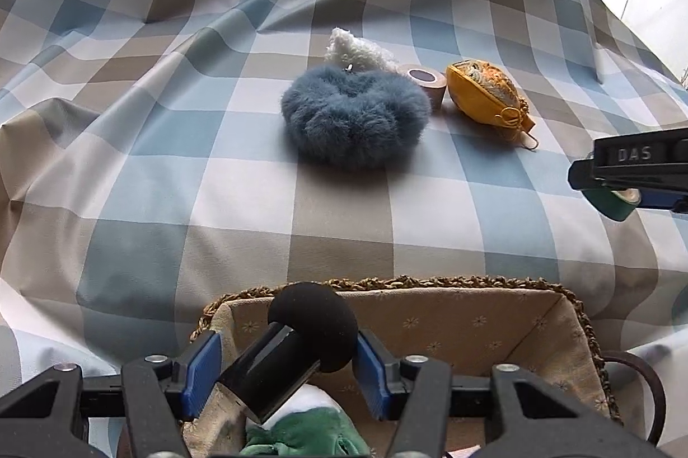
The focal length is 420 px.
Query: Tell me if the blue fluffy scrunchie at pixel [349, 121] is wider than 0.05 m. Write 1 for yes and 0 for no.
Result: 1
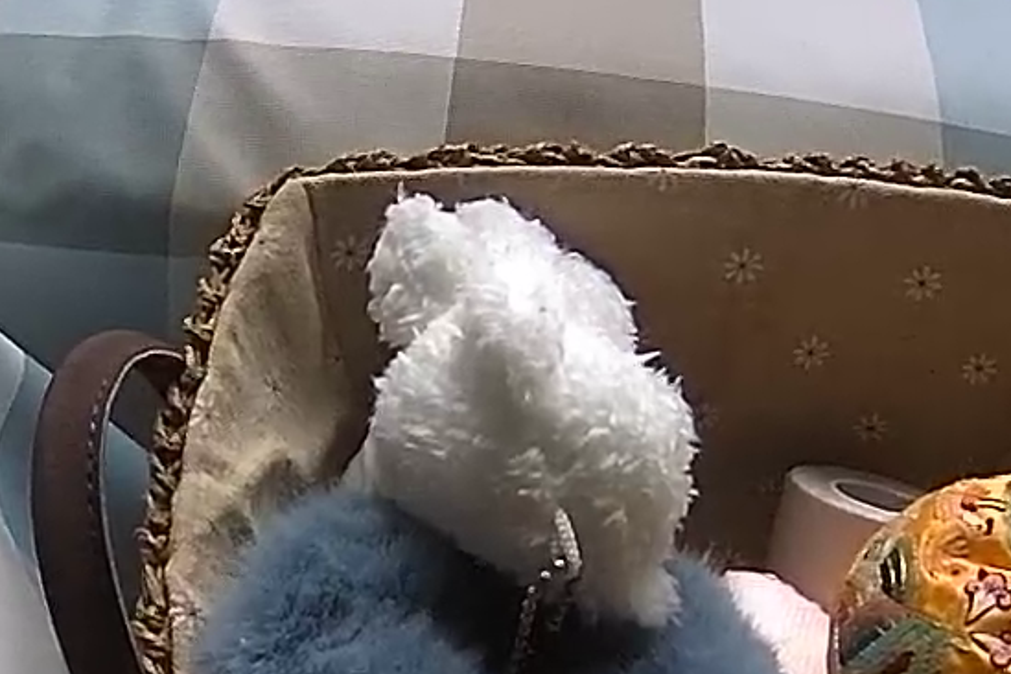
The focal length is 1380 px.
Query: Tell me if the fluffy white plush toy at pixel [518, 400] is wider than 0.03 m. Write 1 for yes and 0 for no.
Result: 1
